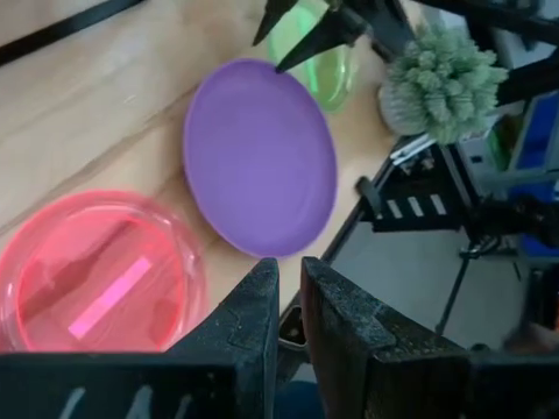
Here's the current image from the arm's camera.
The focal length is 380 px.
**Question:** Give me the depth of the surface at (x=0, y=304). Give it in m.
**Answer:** 0.22 metres

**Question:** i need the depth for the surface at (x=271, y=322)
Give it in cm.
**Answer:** 7 centimetres

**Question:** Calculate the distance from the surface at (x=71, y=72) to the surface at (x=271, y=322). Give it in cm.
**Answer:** 28 centimetres

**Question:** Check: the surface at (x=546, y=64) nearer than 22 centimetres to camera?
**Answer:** no

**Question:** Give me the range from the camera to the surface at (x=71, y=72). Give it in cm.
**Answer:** 27 centimetres

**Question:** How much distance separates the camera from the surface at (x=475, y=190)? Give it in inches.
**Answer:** 28 inches

